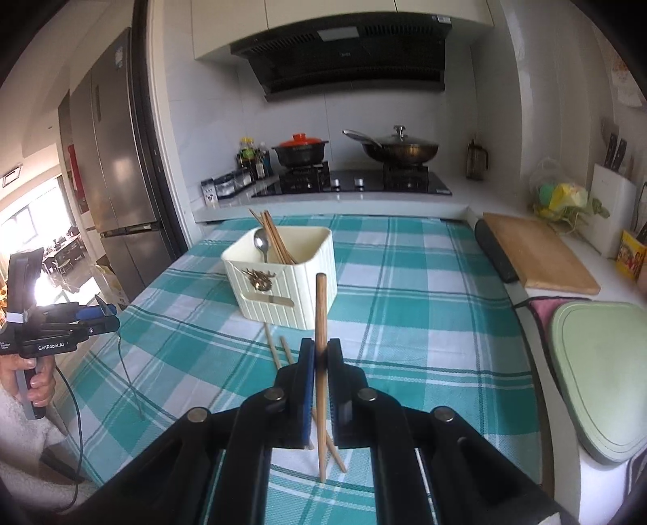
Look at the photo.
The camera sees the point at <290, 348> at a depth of 0.371 meters.
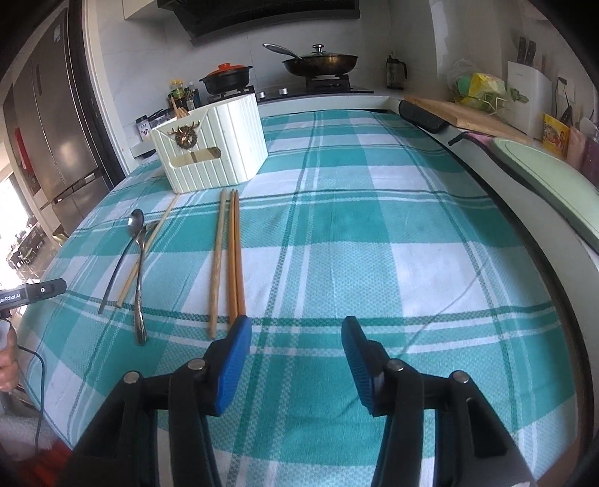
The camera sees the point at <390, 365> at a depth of 0.074 meters.
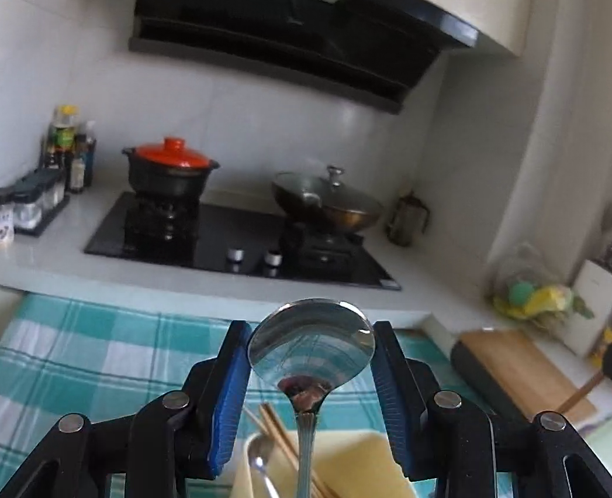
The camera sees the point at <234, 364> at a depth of 0.094 meters.
